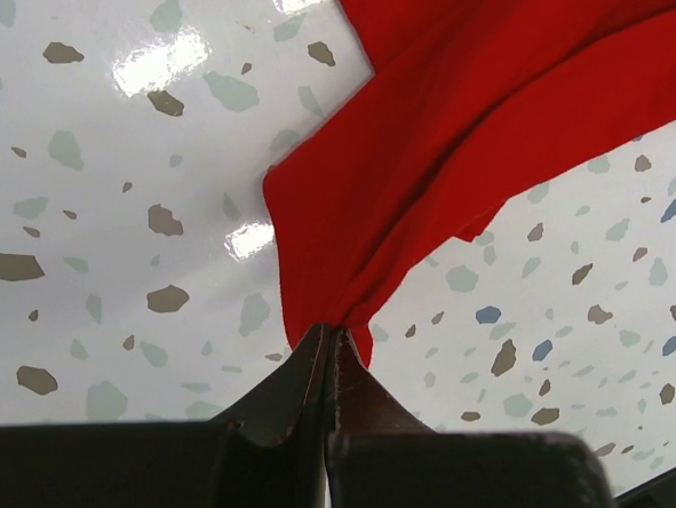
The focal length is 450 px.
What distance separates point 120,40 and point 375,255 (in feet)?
0.428

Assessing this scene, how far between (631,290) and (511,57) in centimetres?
16.7

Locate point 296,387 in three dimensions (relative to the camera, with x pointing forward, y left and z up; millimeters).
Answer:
(91, 8, -27)

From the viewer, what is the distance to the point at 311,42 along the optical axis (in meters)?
0.180

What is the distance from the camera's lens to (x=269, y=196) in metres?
0.198

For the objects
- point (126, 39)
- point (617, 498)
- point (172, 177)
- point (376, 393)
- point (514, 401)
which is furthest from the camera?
point (617, 498)

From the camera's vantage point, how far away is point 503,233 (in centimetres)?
23.2

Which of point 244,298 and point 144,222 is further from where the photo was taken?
point 244,298

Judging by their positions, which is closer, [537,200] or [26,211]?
[26,211]

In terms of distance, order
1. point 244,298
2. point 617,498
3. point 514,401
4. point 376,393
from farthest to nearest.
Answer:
1. point 617,498
2. point 514,401
3. point 244,298
4. point 376,393

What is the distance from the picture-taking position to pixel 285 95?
0.612ft

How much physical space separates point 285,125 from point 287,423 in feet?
0.479

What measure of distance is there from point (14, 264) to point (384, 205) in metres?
0.162

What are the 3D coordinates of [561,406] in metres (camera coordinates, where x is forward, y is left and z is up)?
(0.294, -0.151, -0.104)

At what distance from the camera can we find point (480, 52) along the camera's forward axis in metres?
0.185

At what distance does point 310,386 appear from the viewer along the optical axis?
9.1cm

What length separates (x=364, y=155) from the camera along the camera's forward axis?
198 mm

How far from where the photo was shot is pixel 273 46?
0.586 ft

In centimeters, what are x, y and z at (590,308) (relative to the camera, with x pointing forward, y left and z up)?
(26.3, -15.4, -3.3)

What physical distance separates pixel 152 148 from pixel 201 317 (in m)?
0.083

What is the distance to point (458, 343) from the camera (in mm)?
256

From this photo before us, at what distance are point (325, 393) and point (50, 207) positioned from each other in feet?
0.526
